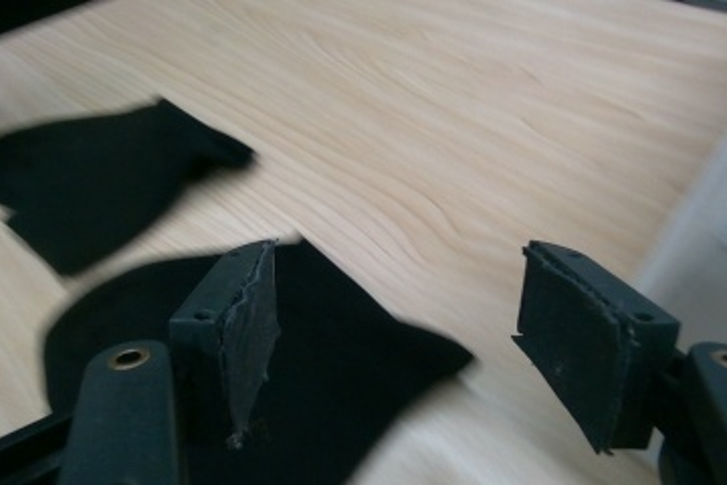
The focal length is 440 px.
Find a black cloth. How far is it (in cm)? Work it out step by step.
Location: (85, 176)
Edge pixels: (9, 225), (183, 112)
Size in the image = sqrt((183 - 9)^2 + (225 - 112)^2) = 207 px
Physical size: about 12.5 cm
Distance from the camera = focal length * physical size / size in the image = 440 * 12.5 / 207 = 26.6 cm
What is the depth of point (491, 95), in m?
0.308
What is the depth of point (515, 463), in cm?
15.9
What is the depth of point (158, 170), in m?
0.270
